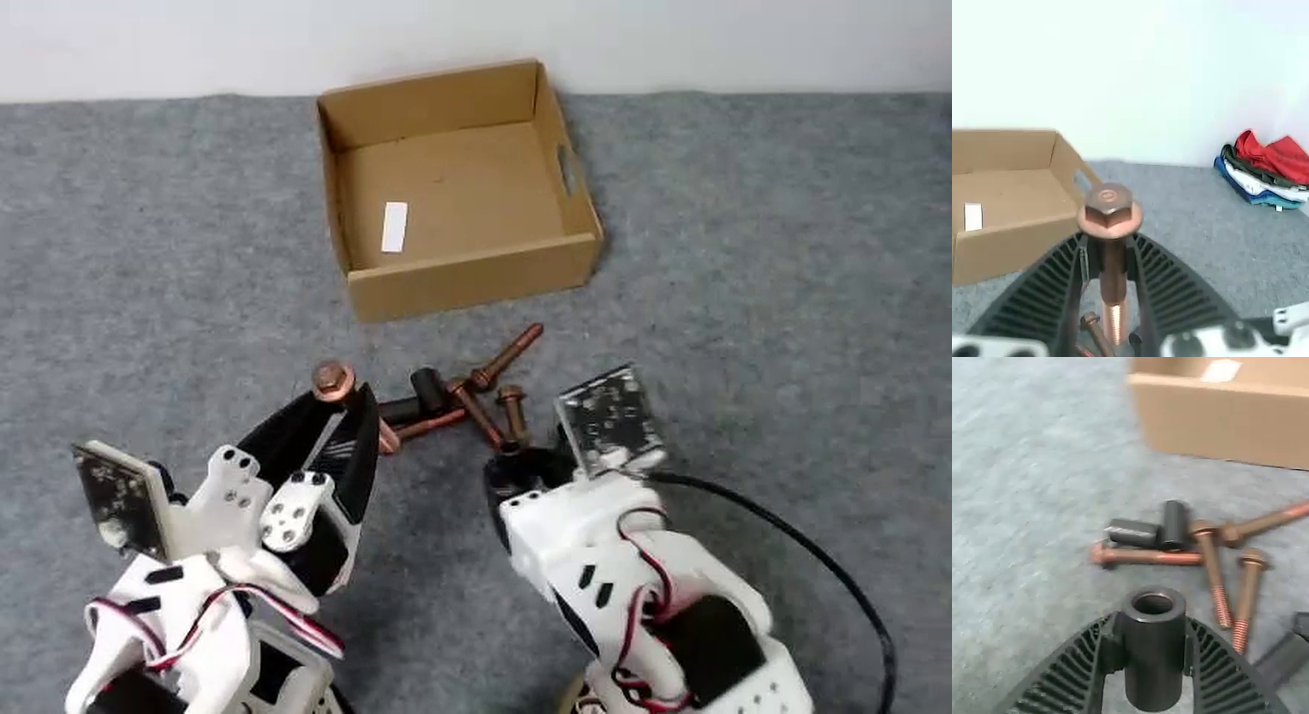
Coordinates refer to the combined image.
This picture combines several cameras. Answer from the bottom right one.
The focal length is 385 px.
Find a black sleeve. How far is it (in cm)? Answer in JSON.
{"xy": [1153, 656], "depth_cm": 11.8}
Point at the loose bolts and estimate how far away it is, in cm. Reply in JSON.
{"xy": [1212, 575], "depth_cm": 25.0}
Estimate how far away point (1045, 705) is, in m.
0.09
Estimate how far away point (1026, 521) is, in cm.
29.7
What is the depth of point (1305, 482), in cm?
28.6
